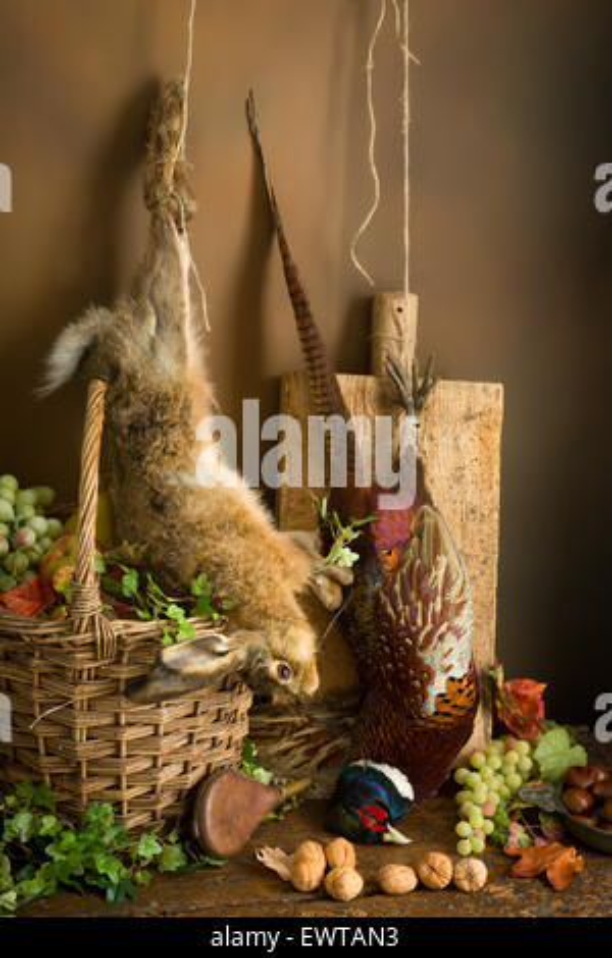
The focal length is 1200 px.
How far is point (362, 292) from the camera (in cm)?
146.7
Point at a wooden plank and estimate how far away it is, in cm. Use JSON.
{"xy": [449, 488], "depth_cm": 142.5}
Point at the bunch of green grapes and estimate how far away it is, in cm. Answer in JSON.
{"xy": [488, 789], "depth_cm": 130.6}
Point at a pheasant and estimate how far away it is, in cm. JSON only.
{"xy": [394, 608], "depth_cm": 128.2}
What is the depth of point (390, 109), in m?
1.469
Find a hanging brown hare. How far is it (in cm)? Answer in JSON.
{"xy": [184, 461], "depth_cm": 122.0}
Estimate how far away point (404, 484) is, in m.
1.333
